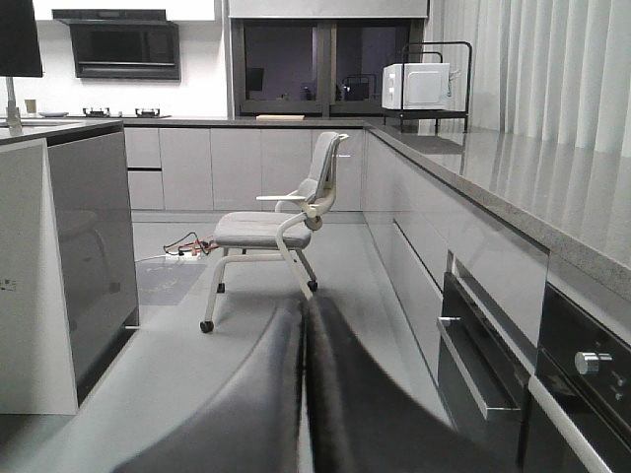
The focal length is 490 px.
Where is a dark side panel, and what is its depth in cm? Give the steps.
Pixel: (94, 247)
Opposite edges: (85, 134), (106, 367)
Span in the image = sqrt((106 - 85)^2 + (367 - 134)^2) = 234 px
Physical span: about 88.6 cm
Depth = focal length * physical span / span in the image = 490 * 88.6 / 234 = 185.5 cm
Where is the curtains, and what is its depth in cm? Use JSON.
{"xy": [532, 69], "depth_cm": 233.5}
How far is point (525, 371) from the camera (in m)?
0.912
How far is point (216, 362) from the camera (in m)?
1.935
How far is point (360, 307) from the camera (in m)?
2.448
